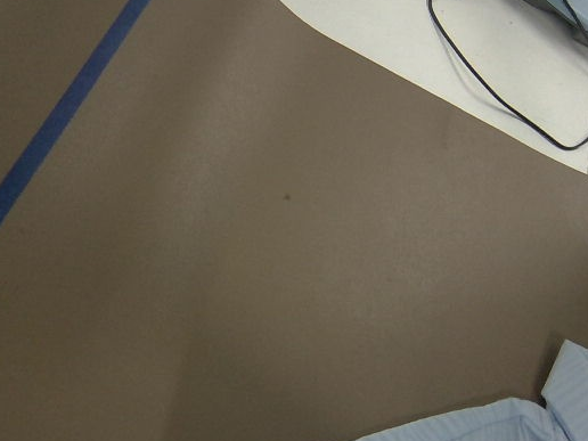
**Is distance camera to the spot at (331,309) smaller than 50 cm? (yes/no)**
Yes.

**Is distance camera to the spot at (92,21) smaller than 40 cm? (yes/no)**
Yes.

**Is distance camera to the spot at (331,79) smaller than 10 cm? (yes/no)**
No.

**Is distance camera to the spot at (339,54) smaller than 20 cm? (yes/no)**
No.

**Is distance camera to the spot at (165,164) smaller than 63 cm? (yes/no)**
Yes.

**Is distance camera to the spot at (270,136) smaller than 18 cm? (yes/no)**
No.

